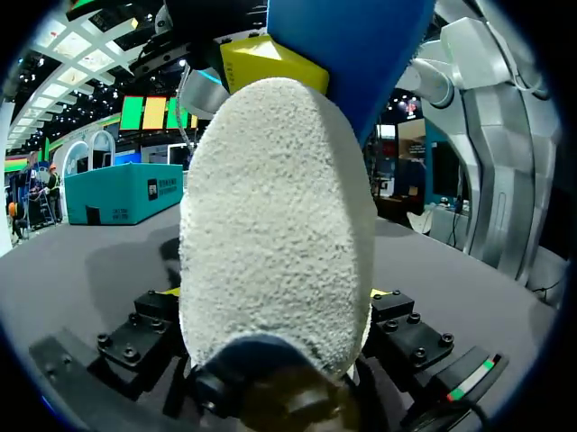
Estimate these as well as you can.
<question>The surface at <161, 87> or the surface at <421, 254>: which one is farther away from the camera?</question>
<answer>the surface at <161, 87></answer>
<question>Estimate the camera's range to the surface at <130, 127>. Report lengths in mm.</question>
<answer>3766 millimetres</answer>
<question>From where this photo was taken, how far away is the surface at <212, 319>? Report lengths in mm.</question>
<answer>44 millimetres</answer>
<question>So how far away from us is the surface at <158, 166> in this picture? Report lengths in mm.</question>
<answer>445 millimetres</answer>
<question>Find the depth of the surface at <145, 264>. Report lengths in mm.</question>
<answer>189 millimetres</answer>
